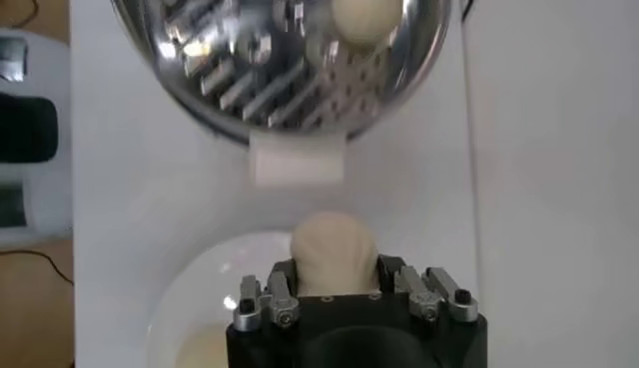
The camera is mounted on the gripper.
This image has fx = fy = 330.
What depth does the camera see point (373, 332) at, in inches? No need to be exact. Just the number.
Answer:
5
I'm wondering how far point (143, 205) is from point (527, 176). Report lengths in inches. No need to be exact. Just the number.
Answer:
25
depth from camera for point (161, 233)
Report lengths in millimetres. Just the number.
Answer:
447
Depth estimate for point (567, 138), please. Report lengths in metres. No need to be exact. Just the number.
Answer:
0.60
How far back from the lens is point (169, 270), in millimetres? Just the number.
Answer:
445
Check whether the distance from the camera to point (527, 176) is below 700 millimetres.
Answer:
Yes
